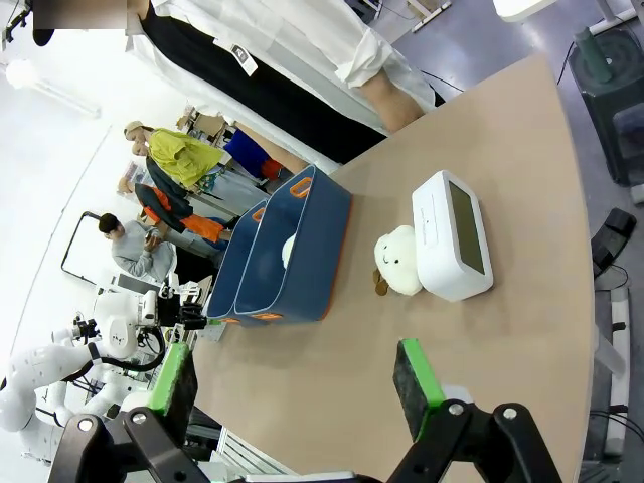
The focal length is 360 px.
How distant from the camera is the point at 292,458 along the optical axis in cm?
50.7

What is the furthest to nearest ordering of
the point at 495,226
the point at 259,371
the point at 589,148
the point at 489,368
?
the point at 589,148
the point at 259,371
the point at 495,226
the point at 489,368

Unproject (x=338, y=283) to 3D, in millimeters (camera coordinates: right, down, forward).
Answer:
(27, 57, 600)

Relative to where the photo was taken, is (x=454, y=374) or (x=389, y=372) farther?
(x=389, y=372)

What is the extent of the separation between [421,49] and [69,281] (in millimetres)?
4511

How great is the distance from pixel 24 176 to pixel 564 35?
5.49 meters

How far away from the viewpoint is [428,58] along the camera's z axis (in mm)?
2255

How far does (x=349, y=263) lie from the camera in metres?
0.60

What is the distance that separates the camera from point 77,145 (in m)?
4.01

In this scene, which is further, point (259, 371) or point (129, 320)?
point (129, 320)

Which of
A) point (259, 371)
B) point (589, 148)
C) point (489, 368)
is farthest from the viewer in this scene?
point (589, 148)

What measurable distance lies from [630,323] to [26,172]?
5.58 m

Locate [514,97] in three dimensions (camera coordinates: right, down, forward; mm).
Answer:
(258, -204, 411)

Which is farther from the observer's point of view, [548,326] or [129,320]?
[129,320]

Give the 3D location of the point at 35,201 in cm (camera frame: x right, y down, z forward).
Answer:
(-363.3, -59.6, 355.7)

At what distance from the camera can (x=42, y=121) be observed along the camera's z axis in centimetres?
369.0

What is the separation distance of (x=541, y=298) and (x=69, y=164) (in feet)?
17.07

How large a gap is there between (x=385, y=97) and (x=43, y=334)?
15.009 ft

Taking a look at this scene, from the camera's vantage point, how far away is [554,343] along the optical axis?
267 millimetres

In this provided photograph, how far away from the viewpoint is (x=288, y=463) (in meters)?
0.51

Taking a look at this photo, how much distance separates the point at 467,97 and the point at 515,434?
537 millimetres

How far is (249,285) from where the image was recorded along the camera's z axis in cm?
71.8

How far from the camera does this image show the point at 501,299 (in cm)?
33.6
